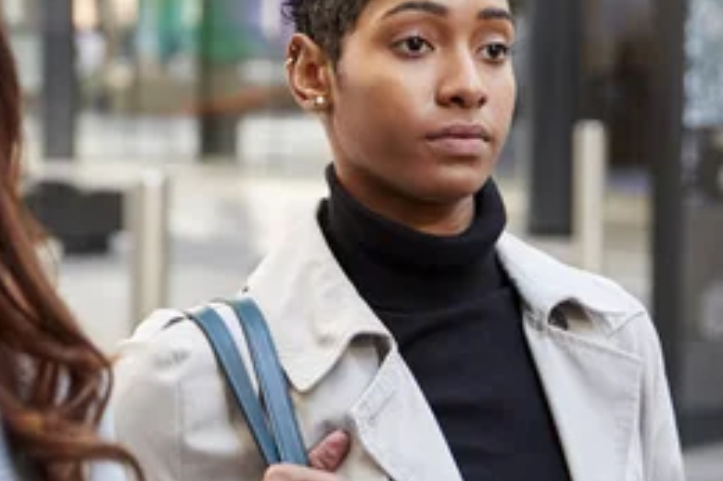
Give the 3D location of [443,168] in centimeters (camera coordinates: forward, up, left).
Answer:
(274, 8, -10)

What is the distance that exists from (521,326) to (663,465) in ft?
0.77

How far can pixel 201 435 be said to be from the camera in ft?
8.60

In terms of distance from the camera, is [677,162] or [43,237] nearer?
[43,237]

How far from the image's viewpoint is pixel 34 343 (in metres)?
1.75

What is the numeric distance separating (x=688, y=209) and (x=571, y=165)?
29.8ft

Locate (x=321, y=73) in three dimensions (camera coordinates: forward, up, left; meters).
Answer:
(2.92, 0.21, 0.05)

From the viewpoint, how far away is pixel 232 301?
9.02ft

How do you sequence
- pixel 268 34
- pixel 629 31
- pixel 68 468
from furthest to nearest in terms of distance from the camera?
pixel 268 34, pixel 629 31, pixel 68 468

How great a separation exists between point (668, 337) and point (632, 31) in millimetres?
13801

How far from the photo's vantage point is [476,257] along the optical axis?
276 centimetres

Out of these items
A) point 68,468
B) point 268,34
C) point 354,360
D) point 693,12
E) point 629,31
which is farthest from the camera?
point 268,34

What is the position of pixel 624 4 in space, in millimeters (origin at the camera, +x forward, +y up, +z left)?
(23596, 2380, -2641)

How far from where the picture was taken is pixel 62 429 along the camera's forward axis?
171 centimetres

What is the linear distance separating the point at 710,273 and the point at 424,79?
24.3ft

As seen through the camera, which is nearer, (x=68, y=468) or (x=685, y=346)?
(x=68, y=468)

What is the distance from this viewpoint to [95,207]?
16.6m

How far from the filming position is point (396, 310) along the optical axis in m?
2.75

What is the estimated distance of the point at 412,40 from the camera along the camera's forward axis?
2.79 m

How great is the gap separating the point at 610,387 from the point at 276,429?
1.29ft

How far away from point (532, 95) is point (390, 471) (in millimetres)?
16693

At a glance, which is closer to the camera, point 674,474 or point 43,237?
point 43,237

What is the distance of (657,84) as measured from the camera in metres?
9.91
